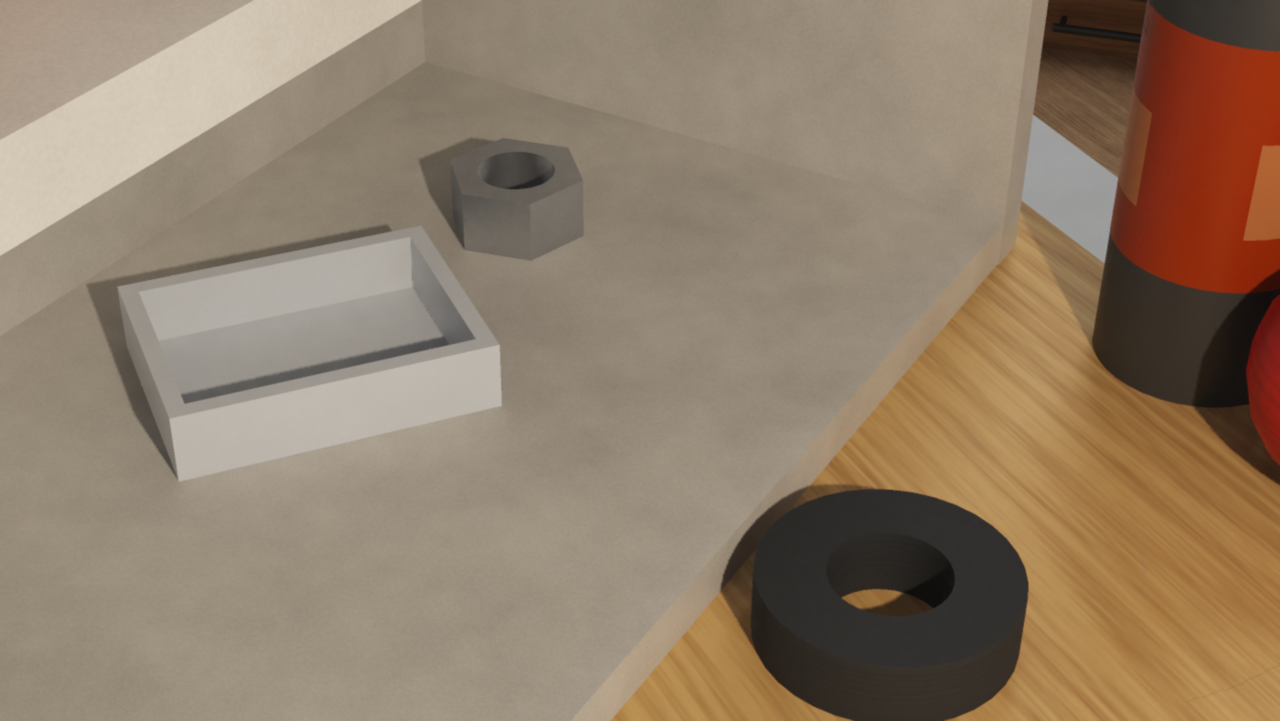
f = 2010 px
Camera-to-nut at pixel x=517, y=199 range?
About 24 inches.
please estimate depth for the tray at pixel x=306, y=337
About 23 inches.
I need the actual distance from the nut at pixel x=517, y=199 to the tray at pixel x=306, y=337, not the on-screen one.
About 3 inches.
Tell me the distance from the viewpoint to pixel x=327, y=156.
About 27 inches.
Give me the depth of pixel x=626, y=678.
About 19 inches.
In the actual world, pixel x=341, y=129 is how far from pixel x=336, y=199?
About 2 inches.
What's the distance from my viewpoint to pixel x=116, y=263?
About 25 inches.
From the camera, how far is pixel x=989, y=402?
About 23 inches.
